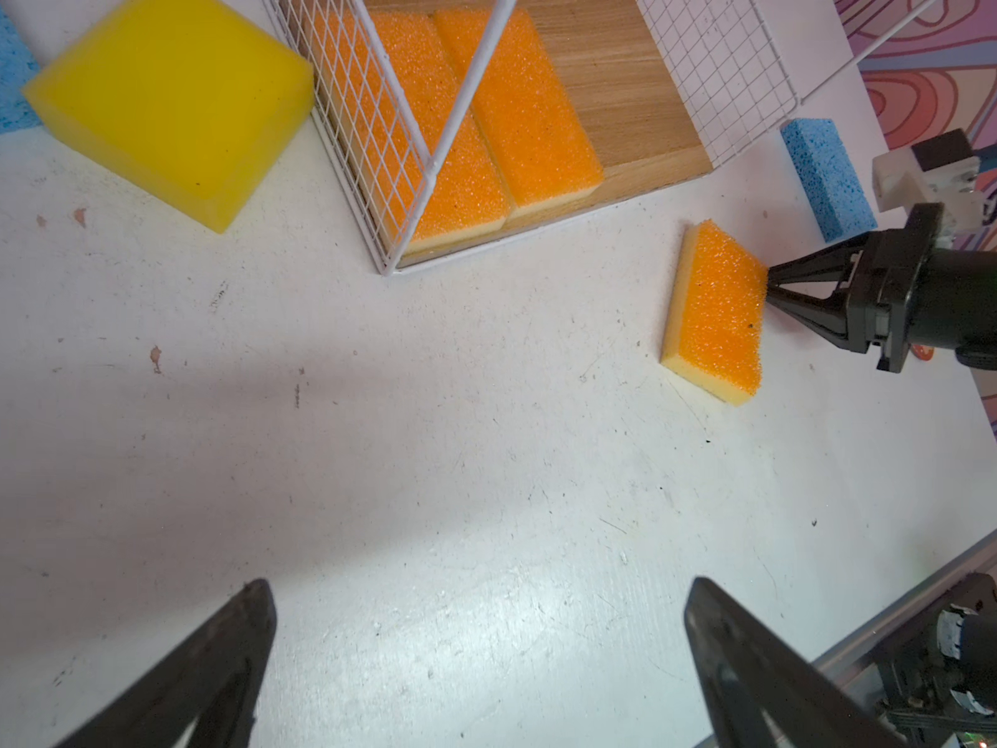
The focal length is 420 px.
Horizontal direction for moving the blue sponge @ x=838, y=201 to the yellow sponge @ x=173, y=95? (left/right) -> left
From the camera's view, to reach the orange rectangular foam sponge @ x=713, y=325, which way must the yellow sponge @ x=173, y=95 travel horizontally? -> right
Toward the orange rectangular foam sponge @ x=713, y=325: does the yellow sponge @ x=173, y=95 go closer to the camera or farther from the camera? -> farther
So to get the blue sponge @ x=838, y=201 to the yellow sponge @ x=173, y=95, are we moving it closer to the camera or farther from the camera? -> closer
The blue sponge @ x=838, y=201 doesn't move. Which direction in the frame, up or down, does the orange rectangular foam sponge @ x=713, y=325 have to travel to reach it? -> up
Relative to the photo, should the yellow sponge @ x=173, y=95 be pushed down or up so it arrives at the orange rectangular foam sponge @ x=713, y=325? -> down
